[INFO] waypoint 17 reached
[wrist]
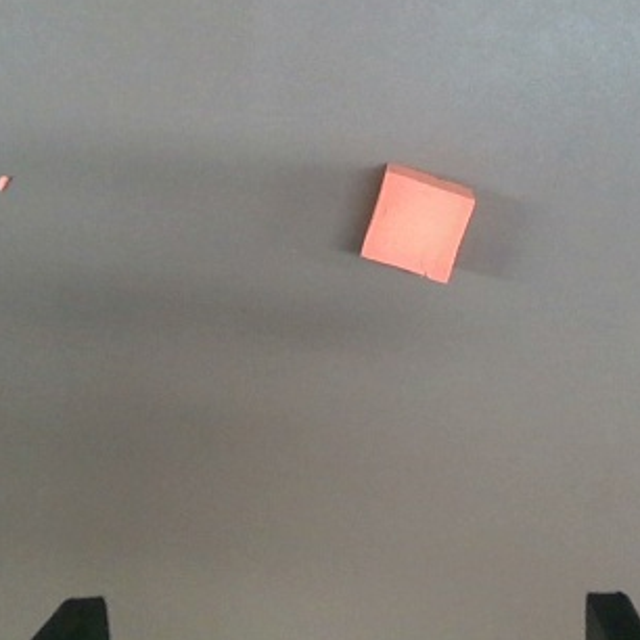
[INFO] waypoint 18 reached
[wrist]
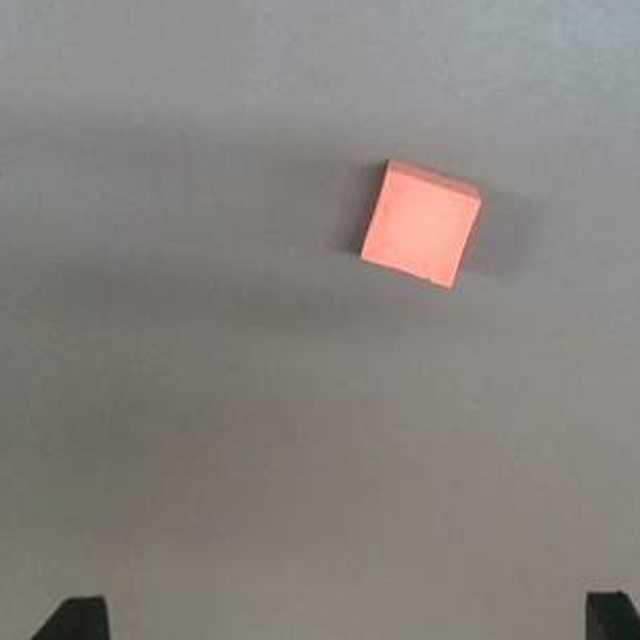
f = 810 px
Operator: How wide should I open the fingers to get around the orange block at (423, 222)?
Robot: Side to side, the width of the orange block at (423, 222) is about 6.3 cm.
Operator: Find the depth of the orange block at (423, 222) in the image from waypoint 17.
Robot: The orange block at (423, 222) in the image from waypoint 17 is at a depth of 54.0 cm.
